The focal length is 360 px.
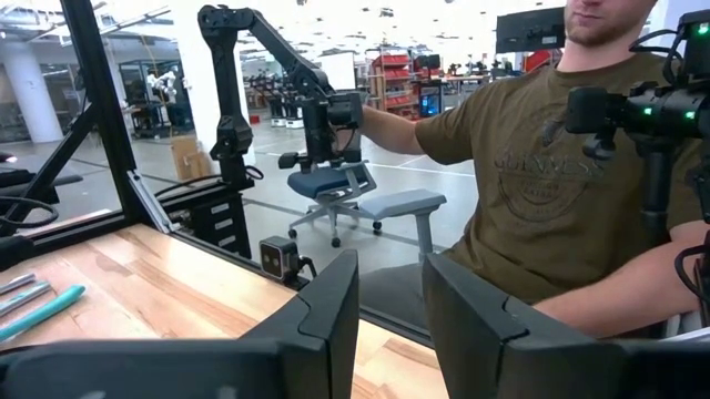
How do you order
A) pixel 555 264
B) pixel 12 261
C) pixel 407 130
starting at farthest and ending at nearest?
1. pixel 407 130
2. pixel 555 264
3. pixel 12 261

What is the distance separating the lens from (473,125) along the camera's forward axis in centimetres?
64.0

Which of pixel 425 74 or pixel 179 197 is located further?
pixel 425 74

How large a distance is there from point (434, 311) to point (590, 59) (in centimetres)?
56.7

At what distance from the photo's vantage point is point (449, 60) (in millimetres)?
4382

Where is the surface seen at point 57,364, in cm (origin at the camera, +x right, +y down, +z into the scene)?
(-3.0, 1.6, 3.5)

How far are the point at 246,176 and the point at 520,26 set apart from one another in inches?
110.73

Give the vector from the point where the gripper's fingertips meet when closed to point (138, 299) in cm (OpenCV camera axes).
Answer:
(-30.0, 10.8, 35.9)

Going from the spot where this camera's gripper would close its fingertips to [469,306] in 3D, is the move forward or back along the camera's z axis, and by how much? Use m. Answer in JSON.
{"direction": "back", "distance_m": 0.039}

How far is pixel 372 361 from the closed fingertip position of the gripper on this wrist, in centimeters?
26.0

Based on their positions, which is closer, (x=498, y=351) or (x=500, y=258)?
(x=498, y=351)

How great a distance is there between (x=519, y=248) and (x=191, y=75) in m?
3.75

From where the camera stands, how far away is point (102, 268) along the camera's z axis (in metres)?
0.56

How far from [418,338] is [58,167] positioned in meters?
0.71

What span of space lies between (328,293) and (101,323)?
474mm

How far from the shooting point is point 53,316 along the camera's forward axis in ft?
1.45

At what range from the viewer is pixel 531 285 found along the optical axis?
0.55m

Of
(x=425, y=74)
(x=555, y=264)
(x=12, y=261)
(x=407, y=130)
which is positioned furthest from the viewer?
(x=425, y=74)

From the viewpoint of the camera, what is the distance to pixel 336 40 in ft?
13.97

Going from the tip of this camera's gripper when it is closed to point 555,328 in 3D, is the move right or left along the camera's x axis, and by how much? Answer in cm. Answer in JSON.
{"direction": "right", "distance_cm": 2.4}

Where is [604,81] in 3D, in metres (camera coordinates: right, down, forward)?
(0.342, -0.169, 0.494)

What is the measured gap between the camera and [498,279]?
23.03 inches

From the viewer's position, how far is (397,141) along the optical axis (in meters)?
0.72

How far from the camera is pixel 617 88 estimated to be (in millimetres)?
484

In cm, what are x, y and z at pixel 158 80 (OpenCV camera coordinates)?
(-232.7, -142.8, 414.1)

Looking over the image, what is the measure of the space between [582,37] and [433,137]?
11.17 inches

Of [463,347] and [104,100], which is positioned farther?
[104,100]
